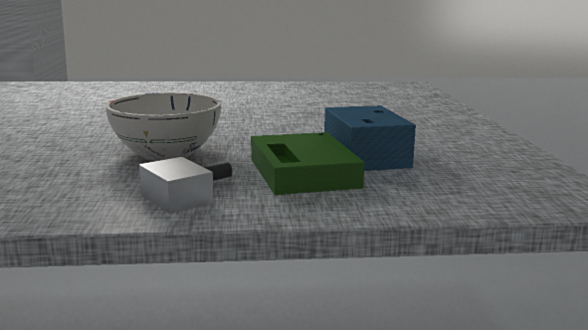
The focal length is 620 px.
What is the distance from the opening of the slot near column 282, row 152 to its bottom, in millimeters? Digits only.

15

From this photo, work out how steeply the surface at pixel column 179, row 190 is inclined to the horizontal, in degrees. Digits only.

90

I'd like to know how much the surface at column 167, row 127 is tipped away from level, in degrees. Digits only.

77

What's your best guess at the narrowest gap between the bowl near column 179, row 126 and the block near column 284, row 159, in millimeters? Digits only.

45

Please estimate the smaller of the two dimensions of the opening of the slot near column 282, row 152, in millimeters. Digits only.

21

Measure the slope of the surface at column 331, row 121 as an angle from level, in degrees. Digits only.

90

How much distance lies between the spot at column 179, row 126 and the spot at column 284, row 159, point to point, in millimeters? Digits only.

125

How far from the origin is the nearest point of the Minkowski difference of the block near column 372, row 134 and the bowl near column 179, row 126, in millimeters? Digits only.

137

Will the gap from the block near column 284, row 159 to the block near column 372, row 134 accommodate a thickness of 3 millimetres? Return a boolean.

True

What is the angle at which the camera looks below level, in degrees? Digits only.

17

